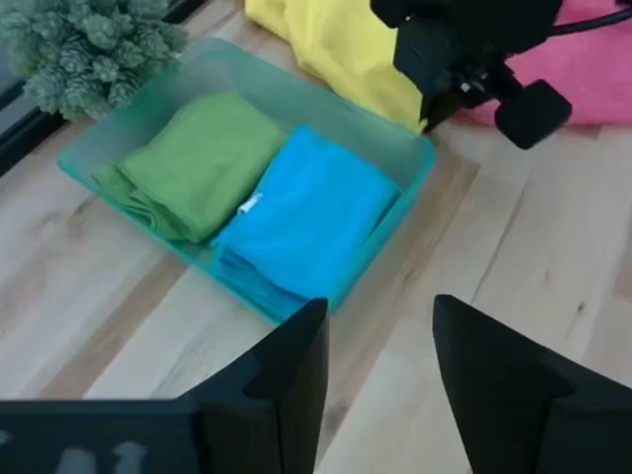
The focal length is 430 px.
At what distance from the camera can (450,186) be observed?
15.35 inches

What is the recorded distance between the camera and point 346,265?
315mm

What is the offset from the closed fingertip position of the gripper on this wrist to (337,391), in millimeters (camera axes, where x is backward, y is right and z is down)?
(-201, 0, 93)

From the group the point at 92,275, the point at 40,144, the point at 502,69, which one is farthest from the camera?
the point at 40,144

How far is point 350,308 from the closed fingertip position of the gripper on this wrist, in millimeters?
235

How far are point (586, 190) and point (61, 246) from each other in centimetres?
47.7

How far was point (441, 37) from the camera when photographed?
0.907ft

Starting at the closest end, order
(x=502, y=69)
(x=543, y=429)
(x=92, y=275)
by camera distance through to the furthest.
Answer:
(x=543, y=429), (x=502, y=69), (x=92, y=275)

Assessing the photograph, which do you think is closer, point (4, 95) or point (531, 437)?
point (531, 437)

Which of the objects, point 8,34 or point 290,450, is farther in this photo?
point 8,34

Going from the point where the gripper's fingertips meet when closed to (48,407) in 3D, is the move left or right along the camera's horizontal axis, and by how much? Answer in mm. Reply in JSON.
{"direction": "left", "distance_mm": 38}

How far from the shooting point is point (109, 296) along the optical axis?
36.1cm

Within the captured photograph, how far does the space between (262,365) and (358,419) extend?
10.16 inches

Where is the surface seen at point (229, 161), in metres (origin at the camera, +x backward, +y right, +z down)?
(-0.378, -0.075, -0.066)

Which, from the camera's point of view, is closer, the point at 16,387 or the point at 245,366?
the point at 245,366

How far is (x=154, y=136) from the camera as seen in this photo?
419 millimetres

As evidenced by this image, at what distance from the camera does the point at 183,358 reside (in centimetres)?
33.1

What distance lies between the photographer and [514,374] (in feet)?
0.211

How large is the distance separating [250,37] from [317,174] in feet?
0.853

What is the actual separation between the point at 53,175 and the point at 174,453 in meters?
0.469

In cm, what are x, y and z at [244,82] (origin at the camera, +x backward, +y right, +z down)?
(-43.4, -7.1, -15.5)

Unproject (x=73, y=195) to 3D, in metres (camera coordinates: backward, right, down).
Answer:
(-0.416, -0.230, -0.039)

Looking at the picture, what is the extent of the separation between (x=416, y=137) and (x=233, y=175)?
0.157 meters

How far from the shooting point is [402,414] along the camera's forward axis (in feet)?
0.980

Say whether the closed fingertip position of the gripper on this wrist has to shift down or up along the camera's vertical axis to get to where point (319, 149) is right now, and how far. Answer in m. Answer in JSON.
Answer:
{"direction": "up", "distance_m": 0.094}

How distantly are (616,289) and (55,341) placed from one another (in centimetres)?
45.1

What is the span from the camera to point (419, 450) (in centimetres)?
28.6
